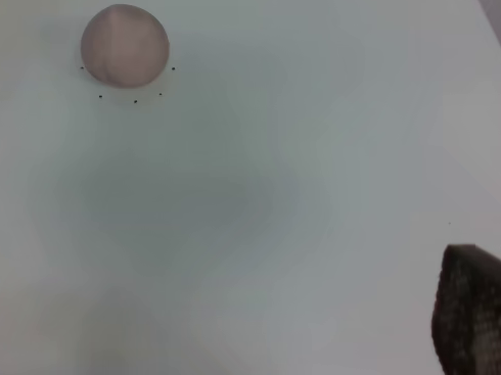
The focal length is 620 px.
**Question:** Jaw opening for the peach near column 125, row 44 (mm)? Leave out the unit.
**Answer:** 66

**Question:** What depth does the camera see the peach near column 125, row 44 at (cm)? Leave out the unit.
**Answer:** 44.9

